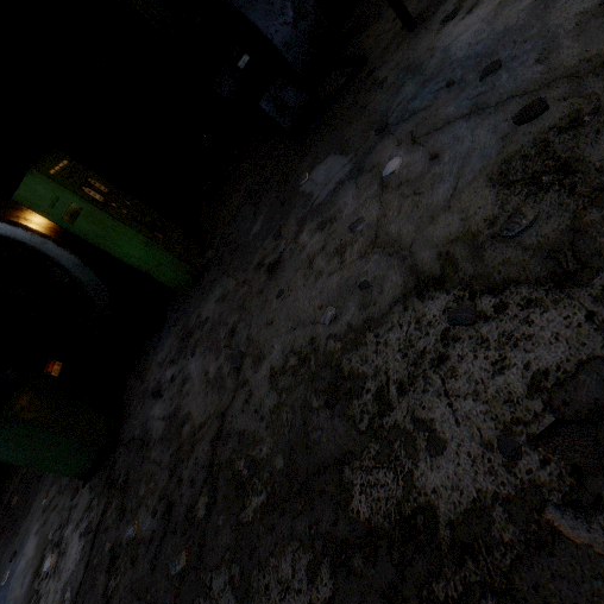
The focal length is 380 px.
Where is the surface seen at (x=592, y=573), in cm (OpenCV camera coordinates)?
(93, 87, 125)

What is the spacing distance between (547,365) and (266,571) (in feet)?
6.12

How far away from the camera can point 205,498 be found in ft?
9.73

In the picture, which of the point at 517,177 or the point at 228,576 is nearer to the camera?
the point at 517,177

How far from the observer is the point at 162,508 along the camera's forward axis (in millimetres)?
3354

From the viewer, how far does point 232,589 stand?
232 cm

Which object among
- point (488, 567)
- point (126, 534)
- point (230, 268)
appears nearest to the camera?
point (488, 567)

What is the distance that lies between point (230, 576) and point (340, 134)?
14.2 feet

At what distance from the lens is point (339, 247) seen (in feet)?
10.8

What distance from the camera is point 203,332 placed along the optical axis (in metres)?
4.61

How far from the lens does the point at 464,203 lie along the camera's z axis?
8.07ft

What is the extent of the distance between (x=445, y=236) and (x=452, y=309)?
22.9 inches

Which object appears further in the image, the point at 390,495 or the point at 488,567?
the point at 390,495

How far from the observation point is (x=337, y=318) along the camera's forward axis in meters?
2.85

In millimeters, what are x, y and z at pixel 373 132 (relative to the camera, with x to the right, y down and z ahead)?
(735, -1740, 3882)

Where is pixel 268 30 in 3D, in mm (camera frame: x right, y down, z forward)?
(-399, -3177, 4389)

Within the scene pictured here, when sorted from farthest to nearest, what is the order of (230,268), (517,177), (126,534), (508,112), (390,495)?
(230,268) → (126,534) → (508,112) → (517,177) → (390,495)

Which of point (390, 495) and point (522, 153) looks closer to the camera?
point (390, 495)

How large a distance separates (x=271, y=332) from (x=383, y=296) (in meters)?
1.23

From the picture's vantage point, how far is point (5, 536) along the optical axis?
6723 mm

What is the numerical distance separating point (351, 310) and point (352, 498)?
4.03ft

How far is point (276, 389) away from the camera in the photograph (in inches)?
117

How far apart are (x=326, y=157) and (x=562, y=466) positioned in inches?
153
